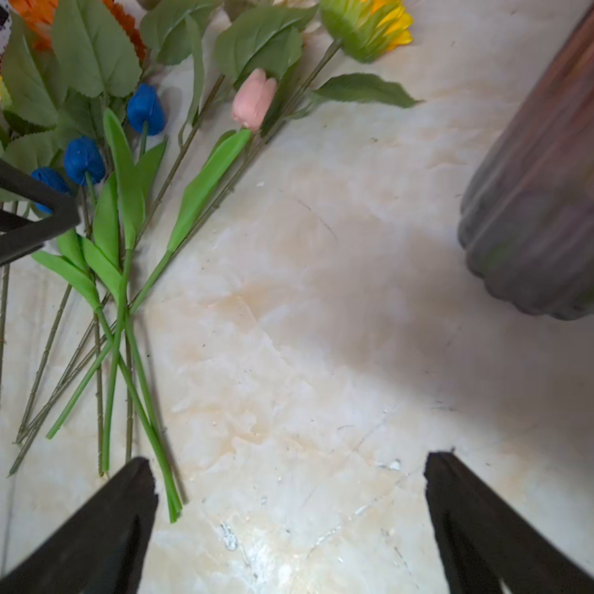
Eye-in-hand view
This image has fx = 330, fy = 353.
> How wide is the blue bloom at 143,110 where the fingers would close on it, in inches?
1.3 in
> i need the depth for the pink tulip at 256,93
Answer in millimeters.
277 mm
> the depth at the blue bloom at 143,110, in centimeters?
31.8 cm
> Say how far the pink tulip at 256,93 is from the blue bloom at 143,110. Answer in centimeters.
11.9 cm
